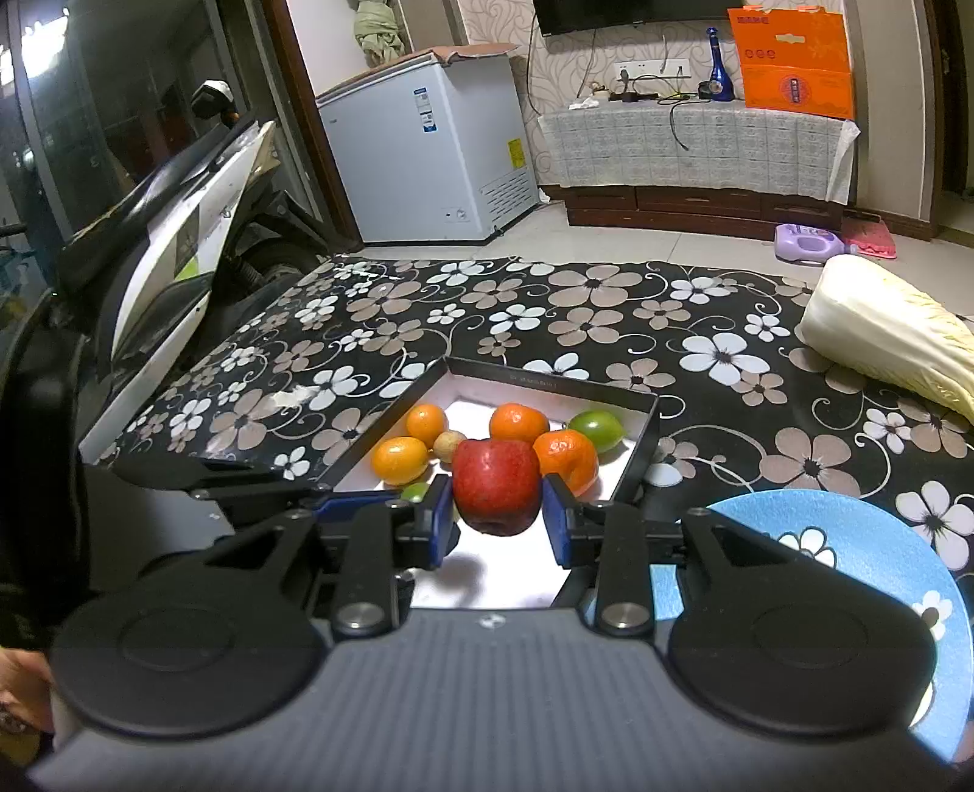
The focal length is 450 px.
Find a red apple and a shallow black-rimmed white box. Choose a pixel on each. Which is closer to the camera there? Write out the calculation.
Red apple: pixel (495, 474), depth ≈ 13.7 cm
Shallow black-rimmed white box: pixel (488, 570), depth ≈ 24.1 cm
Compare the depths: 13.7 < 24.1
Closer to the camera: red apple
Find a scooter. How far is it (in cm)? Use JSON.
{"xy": [157, 281], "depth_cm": 87.3}
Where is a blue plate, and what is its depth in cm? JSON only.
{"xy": [853, 537], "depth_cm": 16.9}
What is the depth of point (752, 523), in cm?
19.8
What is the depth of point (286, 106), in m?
1.876
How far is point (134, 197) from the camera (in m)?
0.819
